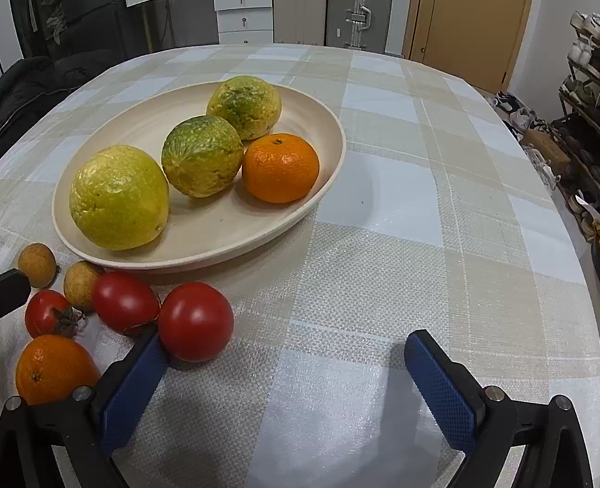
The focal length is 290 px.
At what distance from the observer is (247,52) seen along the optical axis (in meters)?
0.384

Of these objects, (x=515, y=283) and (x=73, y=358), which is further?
(x=515, y=283)

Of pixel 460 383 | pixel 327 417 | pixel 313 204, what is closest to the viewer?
pixel 460 383

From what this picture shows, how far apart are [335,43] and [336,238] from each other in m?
2.665

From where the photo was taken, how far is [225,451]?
0.293 ft

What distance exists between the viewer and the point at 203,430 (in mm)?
94

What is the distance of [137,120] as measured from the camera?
20.7cm

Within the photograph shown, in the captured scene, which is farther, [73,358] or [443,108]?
[443,108]

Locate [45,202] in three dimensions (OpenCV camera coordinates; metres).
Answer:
(-0.218, -0.039, 0.170)

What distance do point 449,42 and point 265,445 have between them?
3459 millimetres

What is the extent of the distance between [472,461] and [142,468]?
12.2 cm

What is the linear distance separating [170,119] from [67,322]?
0.193 meters

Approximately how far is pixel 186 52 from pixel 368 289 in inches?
20.25

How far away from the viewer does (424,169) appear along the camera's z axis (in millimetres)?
204

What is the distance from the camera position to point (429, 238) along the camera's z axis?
0.161 meters

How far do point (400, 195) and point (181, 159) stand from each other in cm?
13.8

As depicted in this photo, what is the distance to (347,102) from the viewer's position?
269 millimetres

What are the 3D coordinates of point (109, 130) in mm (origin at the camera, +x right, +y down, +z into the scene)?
(-160, -99, 188)

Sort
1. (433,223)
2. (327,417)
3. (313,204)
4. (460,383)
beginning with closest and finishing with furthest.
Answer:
(460,383) → (327,417) → (313,204) → (433,223)

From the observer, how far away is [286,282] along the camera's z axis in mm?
139

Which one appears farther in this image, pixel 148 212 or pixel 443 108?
pixel 443 108

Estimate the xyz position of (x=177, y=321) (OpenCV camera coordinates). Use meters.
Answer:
(-0.044, 0.028, 0.093)

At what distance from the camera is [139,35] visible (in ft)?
6.203
